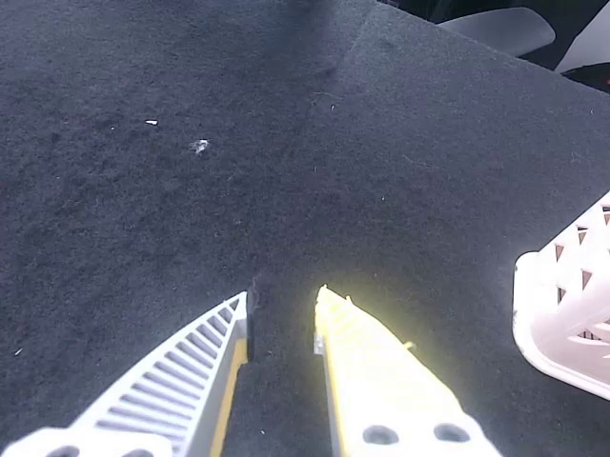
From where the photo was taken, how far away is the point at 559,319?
18.5cm

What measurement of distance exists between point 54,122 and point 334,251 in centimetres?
16.1

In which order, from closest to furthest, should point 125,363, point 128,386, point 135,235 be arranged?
point 128,386, point 125,363, point 135,235

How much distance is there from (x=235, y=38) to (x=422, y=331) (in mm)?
224

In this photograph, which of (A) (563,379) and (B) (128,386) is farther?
(A) (563,379)

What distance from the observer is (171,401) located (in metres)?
0.08

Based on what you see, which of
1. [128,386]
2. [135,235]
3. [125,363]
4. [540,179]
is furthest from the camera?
[540,179]

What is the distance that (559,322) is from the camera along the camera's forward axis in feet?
0.61

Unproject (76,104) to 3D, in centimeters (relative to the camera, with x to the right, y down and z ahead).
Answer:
(-11.9, -6.6, 23.8)

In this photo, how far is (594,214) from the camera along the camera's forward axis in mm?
193

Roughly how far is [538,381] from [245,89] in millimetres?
225

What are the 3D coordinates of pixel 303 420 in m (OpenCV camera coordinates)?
(0.004, 0.078, 0.173)

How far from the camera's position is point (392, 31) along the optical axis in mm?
338

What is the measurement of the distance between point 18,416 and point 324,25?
11.93 inches

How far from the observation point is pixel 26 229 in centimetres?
19.3

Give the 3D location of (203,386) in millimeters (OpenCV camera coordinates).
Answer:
(-19, 33, 90)

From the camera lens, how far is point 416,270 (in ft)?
0.73

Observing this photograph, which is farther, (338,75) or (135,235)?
(338,75)

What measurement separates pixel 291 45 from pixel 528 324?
0.23 meters

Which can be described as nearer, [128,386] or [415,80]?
[128,386]

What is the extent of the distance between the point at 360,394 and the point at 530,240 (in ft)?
0.67

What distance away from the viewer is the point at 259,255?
20.9 centimetres

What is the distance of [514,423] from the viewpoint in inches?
7.45
